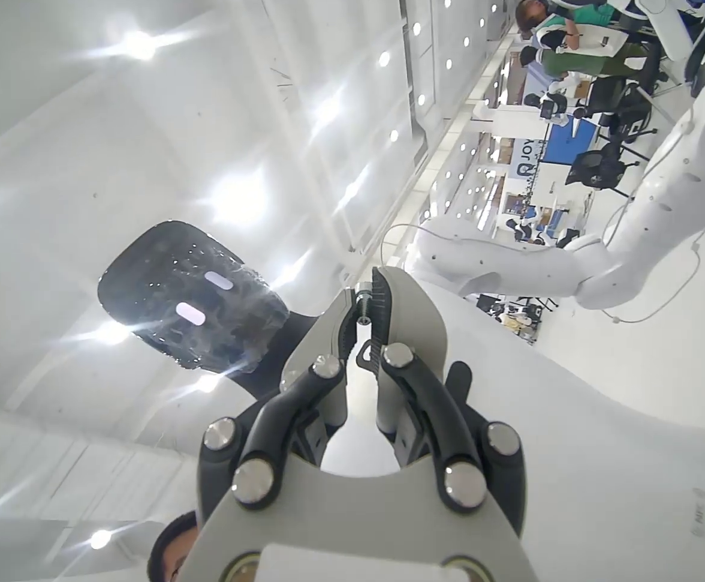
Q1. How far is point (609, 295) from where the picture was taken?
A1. 0.453 meters

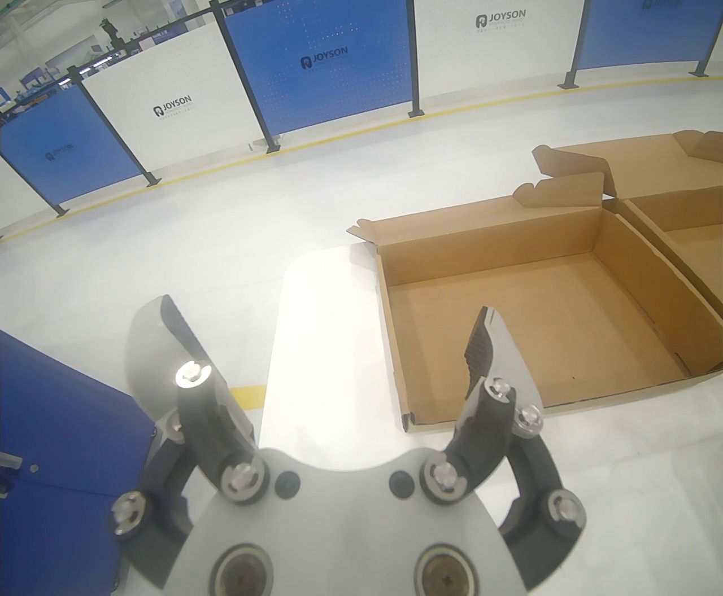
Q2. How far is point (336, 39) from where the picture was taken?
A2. 2.127 meters

